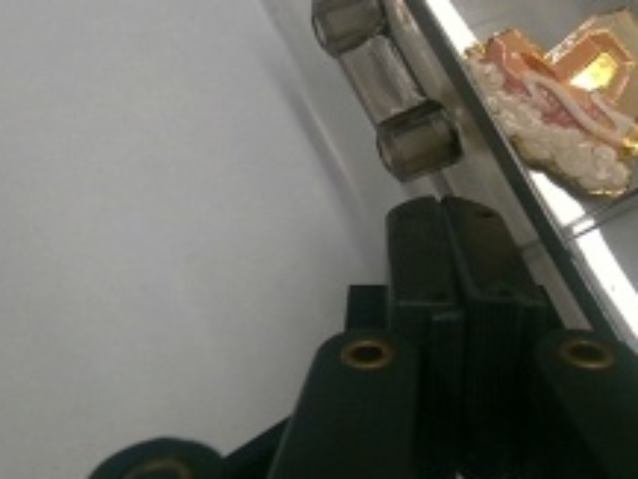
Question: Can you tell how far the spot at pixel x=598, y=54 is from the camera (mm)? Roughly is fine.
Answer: 110 mm.

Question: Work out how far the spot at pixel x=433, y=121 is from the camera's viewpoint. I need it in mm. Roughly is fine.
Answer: 96 mm.

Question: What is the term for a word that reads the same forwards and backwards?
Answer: A palindrome

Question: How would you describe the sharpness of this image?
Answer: Somewhat soft and blurry

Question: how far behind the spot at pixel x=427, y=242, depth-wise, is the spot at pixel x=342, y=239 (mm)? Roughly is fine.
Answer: 32 mm.

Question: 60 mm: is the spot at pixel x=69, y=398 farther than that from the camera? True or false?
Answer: True.

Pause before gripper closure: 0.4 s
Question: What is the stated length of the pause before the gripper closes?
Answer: 0.4 s

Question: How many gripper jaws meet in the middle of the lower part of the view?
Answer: There are two gripper jaws.

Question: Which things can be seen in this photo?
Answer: The photo shows a dark gripper, a translucent handle, a pale plain surface, and a shiny decorative item in pink and gold tones.

